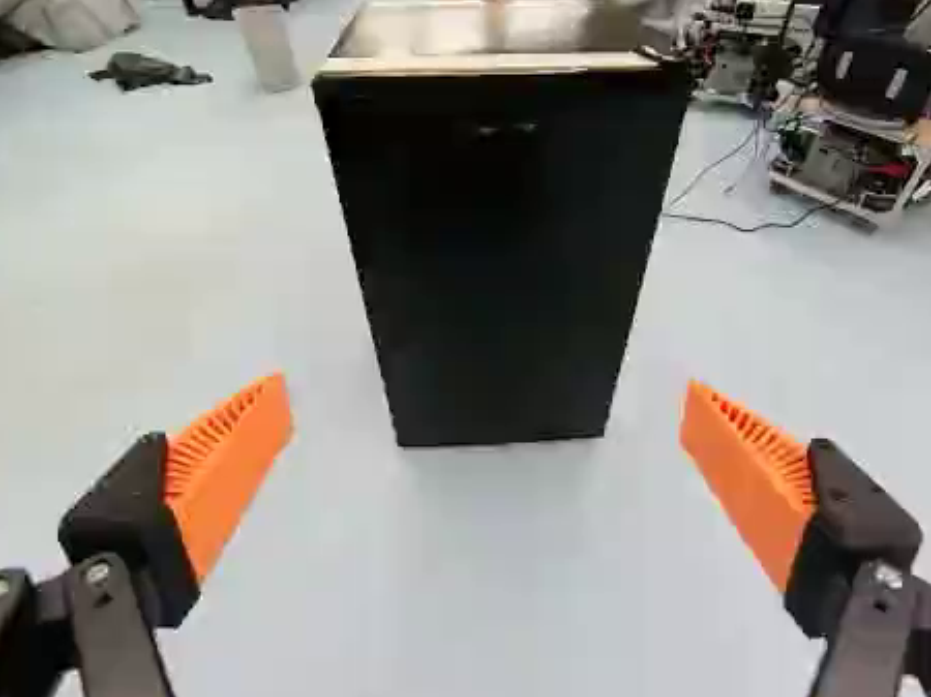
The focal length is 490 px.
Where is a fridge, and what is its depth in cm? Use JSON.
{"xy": [497, 249], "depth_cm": 74.2}
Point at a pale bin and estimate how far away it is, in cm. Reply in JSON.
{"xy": [272, 50], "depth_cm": 262.0}
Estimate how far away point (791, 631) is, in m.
0.819
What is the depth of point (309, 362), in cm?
127.7
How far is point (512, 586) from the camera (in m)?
0.876
